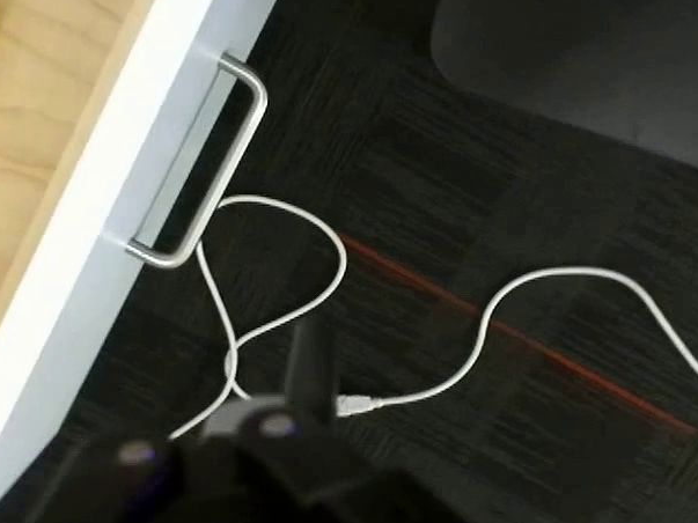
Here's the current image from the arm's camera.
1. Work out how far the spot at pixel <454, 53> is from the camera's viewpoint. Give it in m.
Depth: 0.336m.
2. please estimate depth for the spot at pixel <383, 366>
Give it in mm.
Somewhere near 1174mm.
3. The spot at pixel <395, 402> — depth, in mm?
Roughly 1184mm from the viewpoint.
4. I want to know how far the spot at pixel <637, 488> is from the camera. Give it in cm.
It's 119.8cm away.
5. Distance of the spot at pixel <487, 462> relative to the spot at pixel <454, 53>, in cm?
Around 95.5cm.
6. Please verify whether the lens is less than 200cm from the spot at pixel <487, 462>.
Yes
